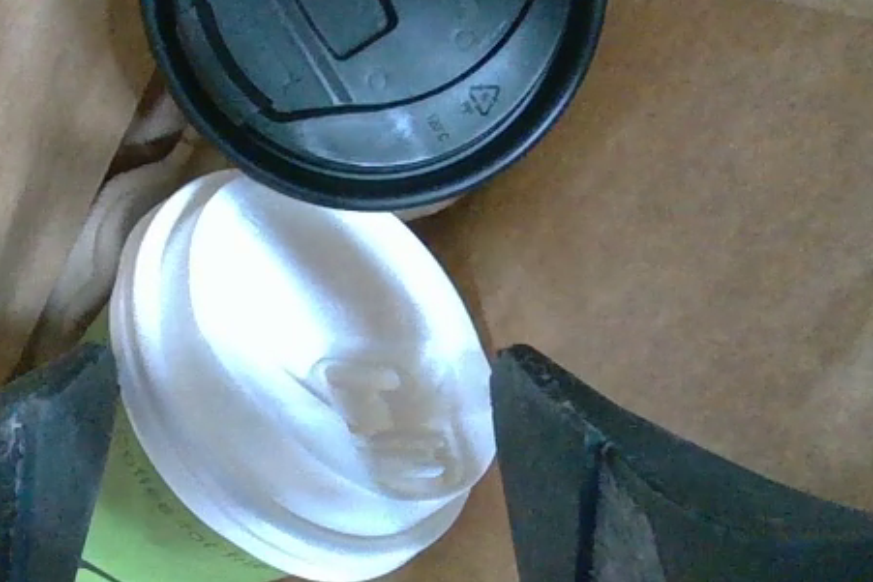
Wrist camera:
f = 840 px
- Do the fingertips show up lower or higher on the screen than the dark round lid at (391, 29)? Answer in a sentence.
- In the frame, the fingertips appear lower than the dark round lid at (391, 29).
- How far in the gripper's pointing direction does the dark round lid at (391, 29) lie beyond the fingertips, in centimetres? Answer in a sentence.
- Looking down the gripper's axis, the fingertips are behind the dark round lid at (391, 29) by 4 centimetres.
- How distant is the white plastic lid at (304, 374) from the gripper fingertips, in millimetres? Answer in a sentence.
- Distance from the claw tips to the white plastic lid at (304, 374) is estimated at 8 millimetres.
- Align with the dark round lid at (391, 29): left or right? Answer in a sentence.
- To grasp the dark round lid at (391, 29), the jaws have to slide right.
